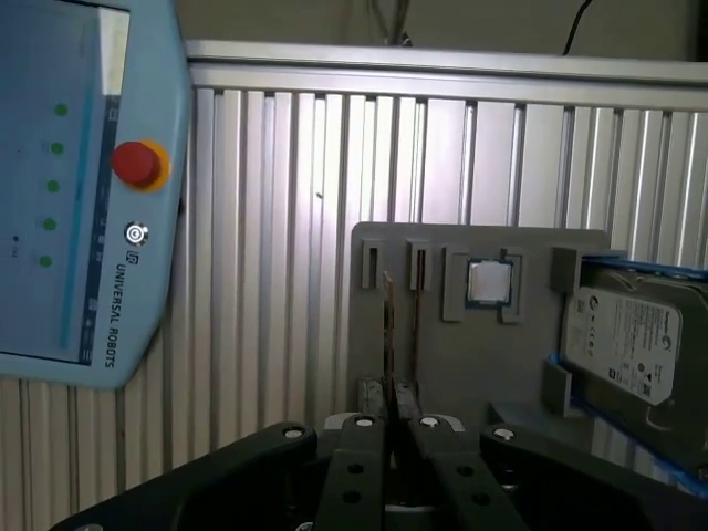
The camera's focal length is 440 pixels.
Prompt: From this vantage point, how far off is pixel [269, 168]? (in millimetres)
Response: 347 mm

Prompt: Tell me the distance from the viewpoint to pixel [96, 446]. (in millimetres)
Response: 369 mm

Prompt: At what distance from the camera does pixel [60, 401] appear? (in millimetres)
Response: 362 mm

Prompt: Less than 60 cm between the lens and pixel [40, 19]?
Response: Yes

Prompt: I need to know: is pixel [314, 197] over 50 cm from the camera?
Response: No

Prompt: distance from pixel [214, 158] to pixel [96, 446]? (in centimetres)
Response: 26 cm

